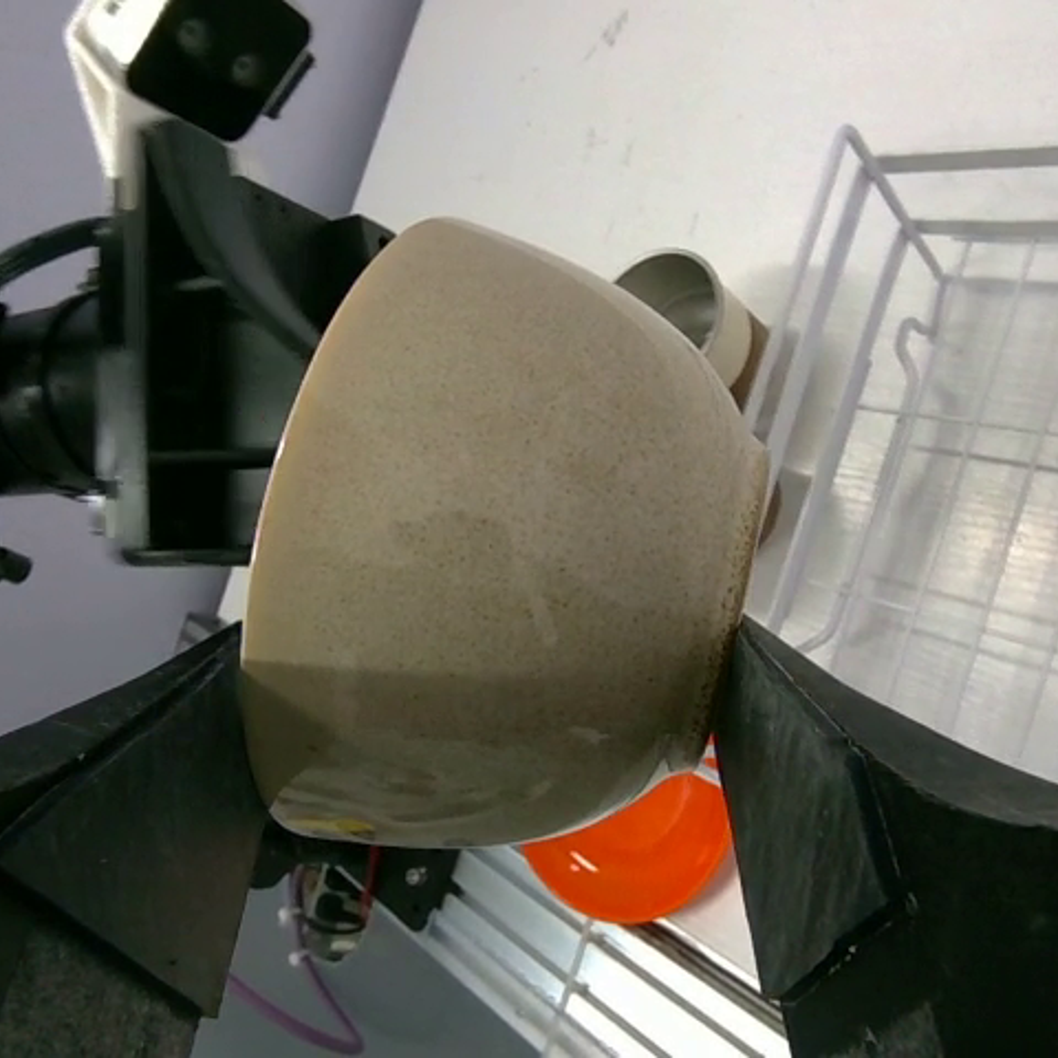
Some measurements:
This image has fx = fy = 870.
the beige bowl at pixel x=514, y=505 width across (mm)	72
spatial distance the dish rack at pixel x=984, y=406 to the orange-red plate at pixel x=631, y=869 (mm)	295
